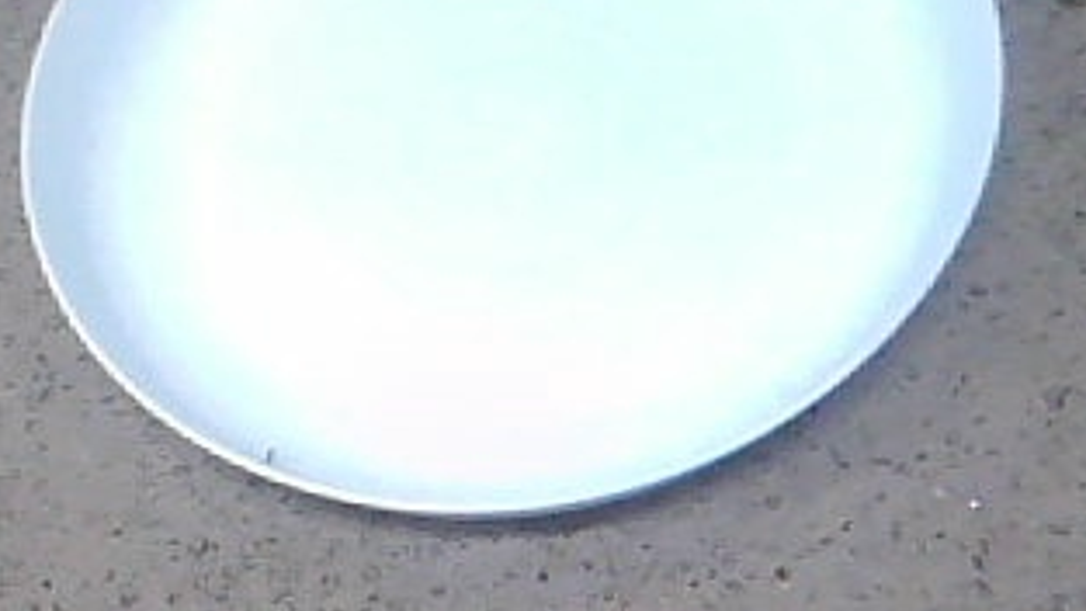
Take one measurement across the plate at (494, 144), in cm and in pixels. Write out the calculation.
True span ≈ 18.0 cm
Edge pixels: (22, 152), (990, 152)
Span in pixels = 990 − 22 = 968 px
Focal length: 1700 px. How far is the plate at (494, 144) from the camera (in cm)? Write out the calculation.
Depth = focal length × true span ÷ span in pixels = 1700 × 18.0 ÷ 968 = 31.6 cm
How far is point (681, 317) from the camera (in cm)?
31.5
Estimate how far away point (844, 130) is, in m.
0.33
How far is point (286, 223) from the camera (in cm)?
33.9
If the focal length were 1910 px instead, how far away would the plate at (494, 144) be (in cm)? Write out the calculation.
Depth = focal length × true span ÷ span in pixels = 1910 × 18.0 ÷ 968 = 35.5 cm
